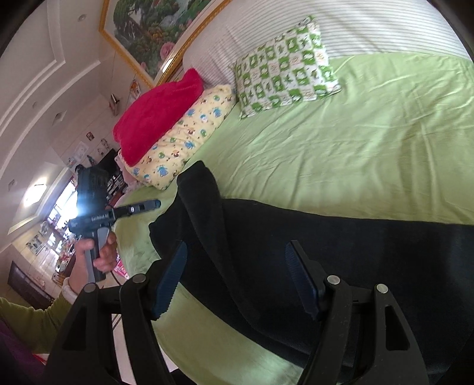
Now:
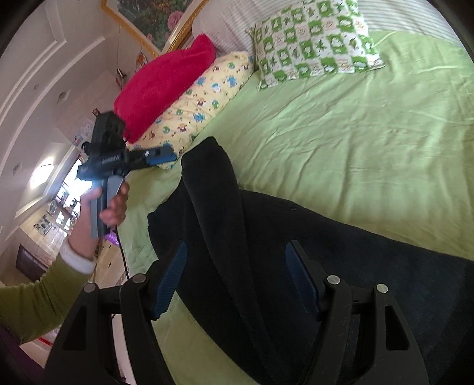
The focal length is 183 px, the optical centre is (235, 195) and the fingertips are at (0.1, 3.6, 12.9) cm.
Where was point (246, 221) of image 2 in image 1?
[226, 222]
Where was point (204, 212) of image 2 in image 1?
[198, 221]
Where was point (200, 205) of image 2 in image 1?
[194, 215]
